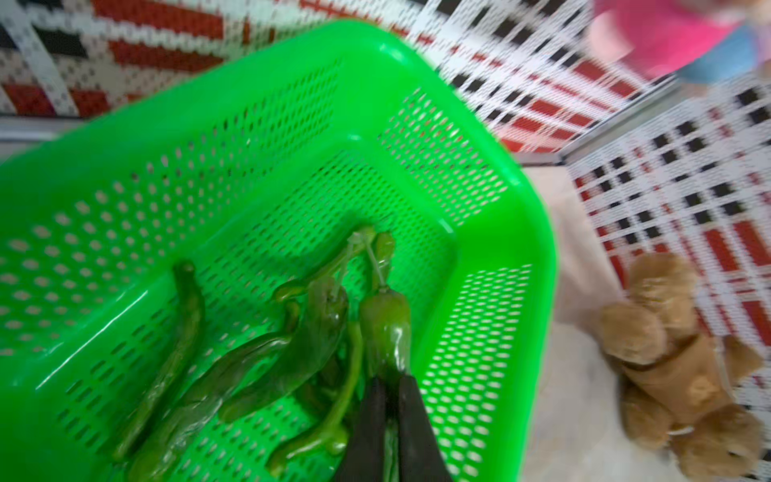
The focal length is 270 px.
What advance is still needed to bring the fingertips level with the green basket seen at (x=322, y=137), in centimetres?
Estimated 21.3 cm.
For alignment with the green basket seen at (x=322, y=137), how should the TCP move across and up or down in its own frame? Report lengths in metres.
The gripper should go 0.063 m to the left and 0.051 m up.
